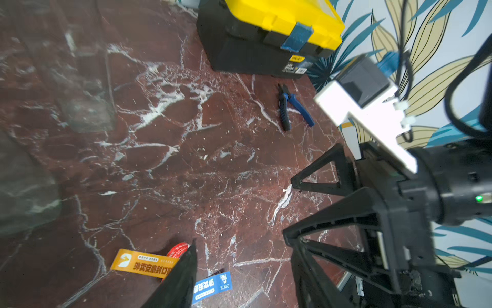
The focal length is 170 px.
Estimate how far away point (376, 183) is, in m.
0.126
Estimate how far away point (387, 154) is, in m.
0.158
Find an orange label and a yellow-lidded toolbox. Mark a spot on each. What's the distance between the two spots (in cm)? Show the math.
Orange label: at (149, 264), depth ≈ 21.2 cm
Yellow-lidded toolbox: at (258, 36), depth ≈ 35.0 cm
Difference across the image ≈ 37.8 cm
Depth difference = 35.0 − 21.2 = 13.8 cm
Straight-line distance = √(difference across the image² + depth difference²) = √(37.8² + 13.8²) = 40.2 cm
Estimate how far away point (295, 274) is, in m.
0.090
